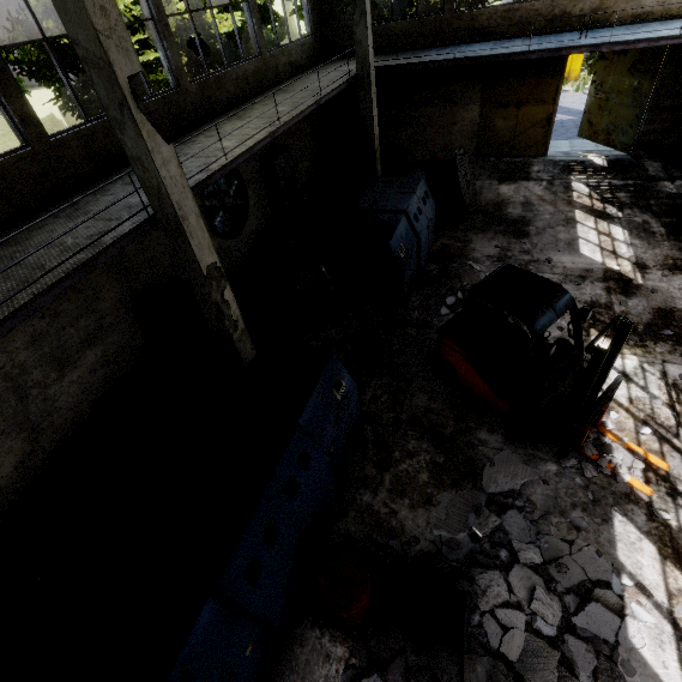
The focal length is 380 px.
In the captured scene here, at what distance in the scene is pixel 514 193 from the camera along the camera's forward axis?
44.4 feet

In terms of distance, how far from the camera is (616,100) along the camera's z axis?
1437cm

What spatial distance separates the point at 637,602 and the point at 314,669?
419 cm

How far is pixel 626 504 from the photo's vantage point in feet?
19.1

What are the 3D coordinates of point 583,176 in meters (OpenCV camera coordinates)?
(8.68, -5.90, 13.76)

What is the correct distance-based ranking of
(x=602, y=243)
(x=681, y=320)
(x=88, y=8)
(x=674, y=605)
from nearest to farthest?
1. (x=88, y=8)
2. (x=674, y=605)
3. (x=681, y=320)
4. (x=602, y=243)

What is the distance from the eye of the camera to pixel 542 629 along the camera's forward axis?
191 inches

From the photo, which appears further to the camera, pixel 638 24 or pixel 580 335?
pixel 638 24

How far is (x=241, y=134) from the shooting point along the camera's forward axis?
8.71 metres

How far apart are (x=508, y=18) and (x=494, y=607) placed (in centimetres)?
1668

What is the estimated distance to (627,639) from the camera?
475cm

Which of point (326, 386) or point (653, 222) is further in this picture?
point (653, 222)

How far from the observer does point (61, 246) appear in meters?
5.51

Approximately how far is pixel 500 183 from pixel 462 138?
309 centimetres

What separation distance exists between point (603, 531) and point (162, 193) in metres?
8.08

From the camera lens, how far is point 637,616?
4.89 metres

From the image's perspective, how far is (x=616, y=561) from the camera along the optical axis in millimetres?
5333

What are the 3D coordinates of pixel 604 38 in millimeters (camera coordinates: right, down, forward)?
(7577, -8694, 10966)

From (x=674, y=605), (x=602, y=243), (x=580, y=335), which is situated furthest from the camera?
(x=602, y=243)

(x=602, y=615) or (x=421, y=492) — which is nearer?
(x=602, y=615)

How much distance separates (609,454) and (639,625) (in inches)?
92.1

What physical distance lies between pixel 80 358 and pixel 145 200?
3695 millimetres

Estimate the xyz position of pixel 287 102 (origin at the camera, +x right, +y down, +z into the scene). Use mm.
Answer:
(-1515, -6677, 10592)
